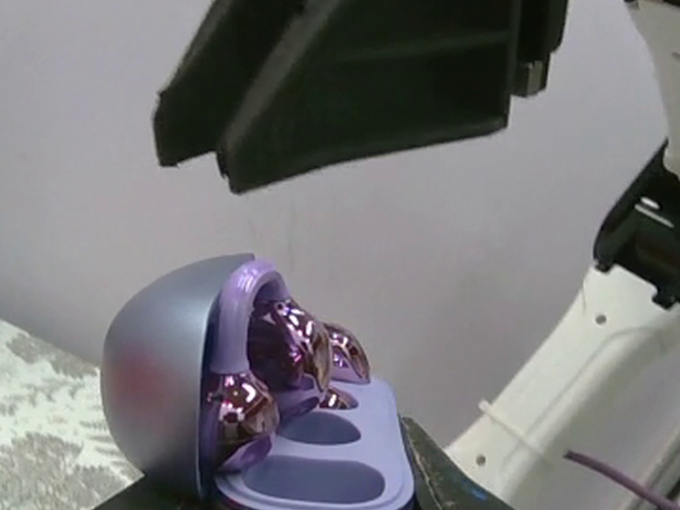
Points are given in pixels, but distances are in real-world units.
The distance of the point at (471,257) from the point at (159,29) is about 37.1 cm.
The distance between the camera and the point at (469,136) comes out to 20.1 cm.
The camera sees the point at (276,19) at a depth of 19.3 cm.
The camera is separated from the point at (159,29) by 72.4 cm.
